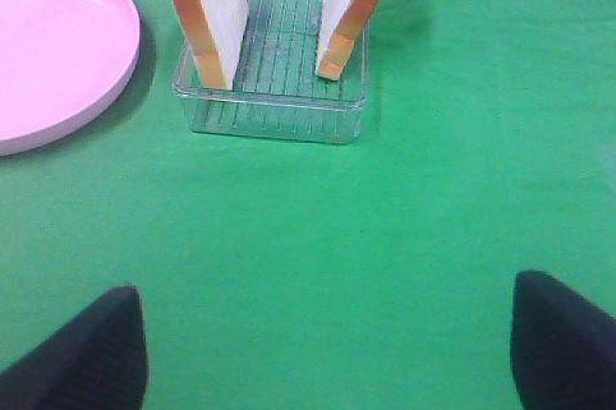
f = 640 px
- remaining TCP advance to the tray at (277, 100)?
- 315mm
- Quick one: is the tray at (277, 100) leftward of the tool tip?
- yes
